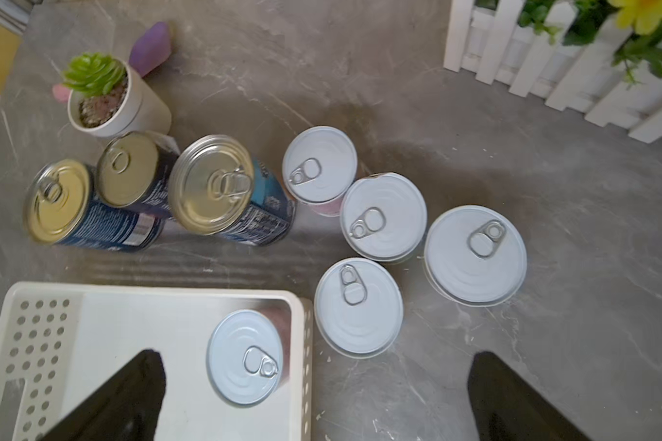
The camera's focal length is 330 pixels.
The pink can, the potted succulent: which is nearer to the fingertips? the pink can
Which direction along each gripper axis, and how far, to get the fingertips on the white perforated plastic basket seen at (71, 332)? left: 11.8 in; down: 9.9 in; forward: 8.7 in
